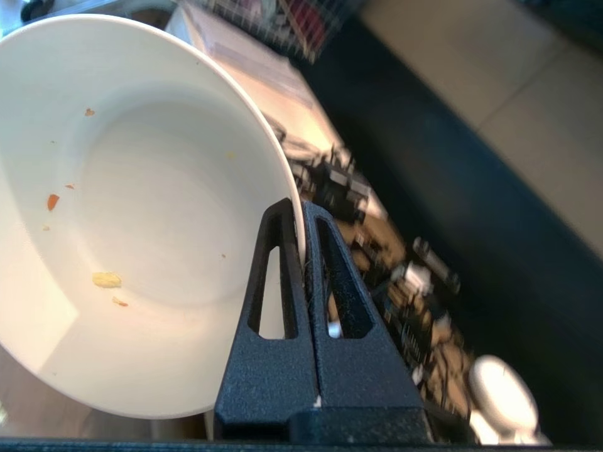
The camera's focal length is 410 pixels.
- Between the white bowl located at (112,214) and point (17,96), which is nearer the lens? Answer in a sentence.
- That's point (17,96).
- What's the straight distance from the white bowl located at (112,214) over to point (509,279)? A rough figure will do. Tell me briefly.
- About 27 inches.
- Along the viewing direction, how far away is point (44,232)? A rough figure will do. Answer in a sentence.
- Its depth is about 6 inches.
